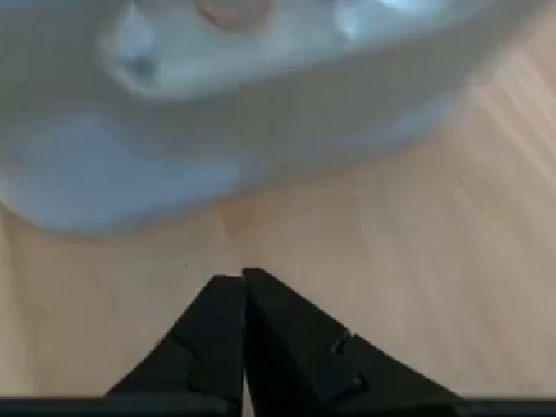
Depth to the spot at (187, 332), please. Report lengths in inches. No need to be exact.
3 in
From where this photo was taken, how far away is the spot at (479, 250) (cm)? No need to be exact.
13 cm
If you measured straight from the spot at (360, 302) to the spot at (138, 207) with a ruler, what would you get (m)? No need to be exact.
0.05 m
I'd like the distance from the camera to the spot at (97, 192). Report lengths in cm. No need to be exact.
10 cm
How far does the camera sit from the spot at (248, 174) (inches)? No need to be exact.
5 in
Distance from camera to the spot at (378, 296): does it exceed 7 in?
no
